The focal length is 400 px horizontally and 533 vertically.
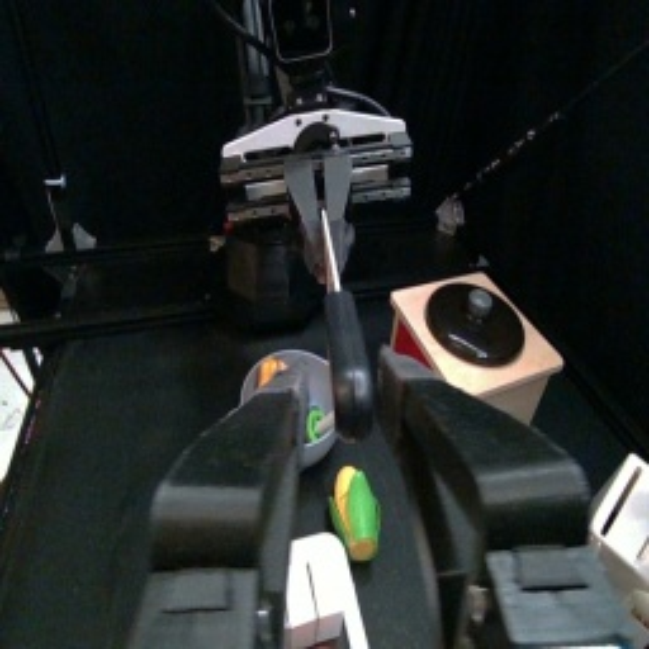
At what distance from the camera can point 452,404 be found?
0.099 metres

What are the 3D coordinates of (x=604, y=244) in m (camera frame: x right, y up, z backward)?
(0.397, 0.083, -0.563)

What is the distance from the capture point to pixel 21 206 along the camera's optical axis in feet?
2.317

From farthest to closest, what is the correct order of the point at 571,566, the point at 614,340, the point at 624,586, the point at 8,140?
the point at 8,140
the point at 614,340
the point at 624,586
the point at 571,566

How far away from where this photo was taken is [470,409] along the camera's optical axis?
9.6cm

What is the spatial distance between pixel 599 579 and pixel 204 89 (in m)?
0.750

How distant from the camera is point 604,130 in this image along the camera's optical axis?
55.6 cm

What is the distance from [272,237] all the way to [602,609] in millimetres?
565

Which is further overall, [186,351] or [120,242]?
[120,242]

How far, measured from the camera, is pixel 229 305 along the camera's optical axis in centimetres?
62.5

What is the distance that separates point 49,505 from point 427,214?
78.4 cm

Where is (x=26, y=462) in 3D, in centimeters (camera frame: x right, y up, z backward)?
(-34.1, -12.0, -44.8)

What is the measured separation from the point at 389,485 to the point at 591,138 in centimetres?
47.9

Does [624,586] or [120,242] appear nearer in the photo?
[624,586]

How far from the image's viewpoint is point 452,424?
9.1 centimetres

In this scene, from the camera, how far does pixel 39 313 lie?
0.710m

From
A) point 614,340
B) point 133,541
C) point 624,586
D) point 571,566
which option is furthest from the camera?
point 614,340

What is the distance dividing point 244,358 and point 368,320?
208 mm

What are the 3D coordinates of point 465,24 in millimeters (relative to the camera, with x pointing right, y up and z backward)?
(260, 420, -741)

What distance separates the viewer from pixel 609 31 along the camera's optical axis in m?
0.542

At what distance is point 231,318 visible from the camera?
2.004 ft

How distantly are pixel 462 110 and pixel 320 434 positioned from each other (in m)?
0.625

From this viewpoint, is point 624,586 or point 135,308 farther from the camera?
point 135,308
